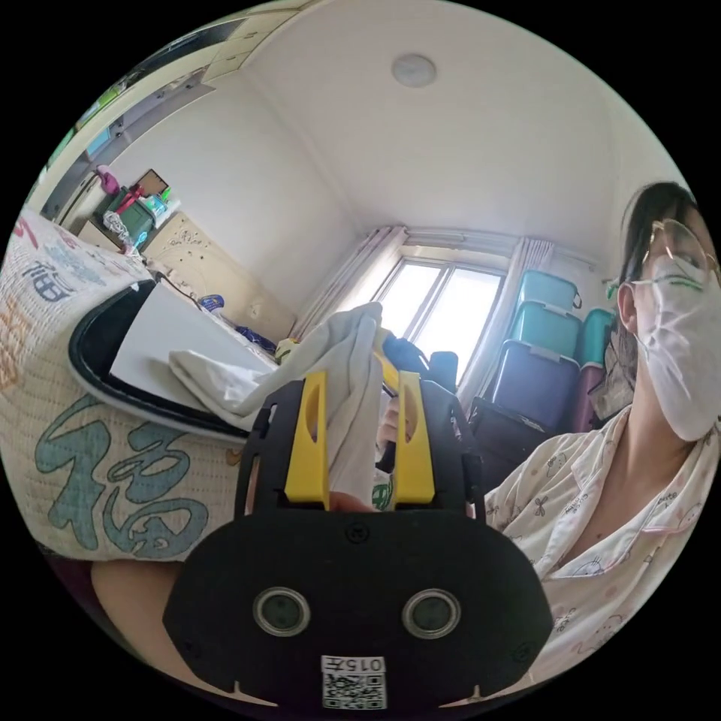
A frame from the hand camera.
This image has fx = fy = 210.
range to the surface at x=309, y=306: 306 centimeters
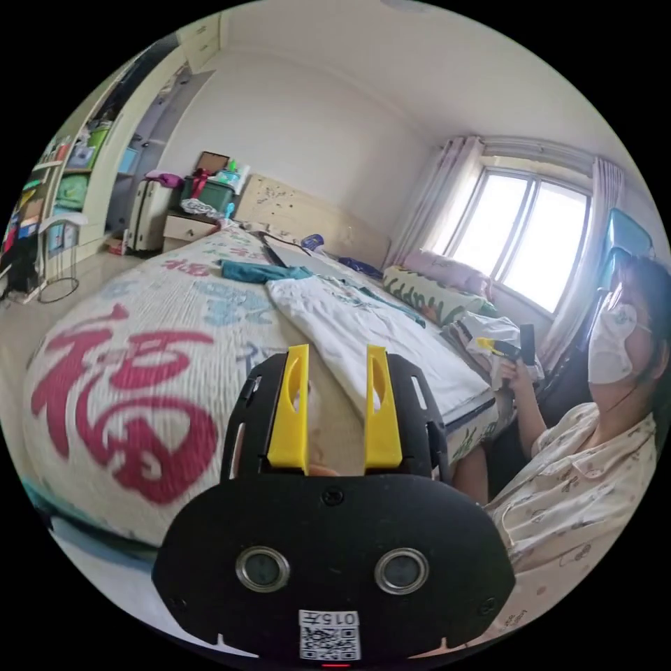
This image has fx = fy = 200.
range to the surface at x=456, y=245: 226 centimeters
